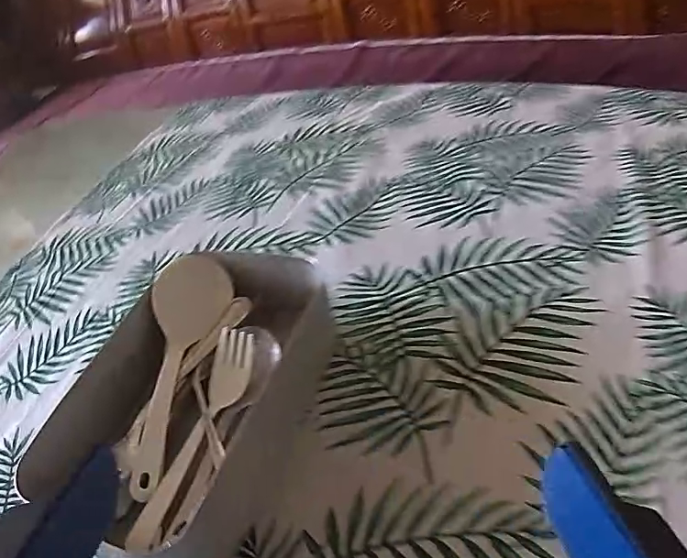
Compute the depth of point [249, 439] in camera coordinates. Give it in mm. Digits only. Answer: 262
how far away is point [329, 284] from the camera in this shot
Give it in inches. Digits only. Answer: 16.2
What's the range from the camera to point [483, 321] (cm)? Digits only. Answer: 35.1
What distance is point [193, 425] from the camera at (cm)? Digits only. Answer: 31.9
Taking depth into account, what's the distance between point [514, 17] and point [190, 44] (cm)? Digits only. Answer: 88.3
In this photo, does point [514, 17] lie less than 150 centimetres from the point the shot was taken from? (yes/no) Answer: yes
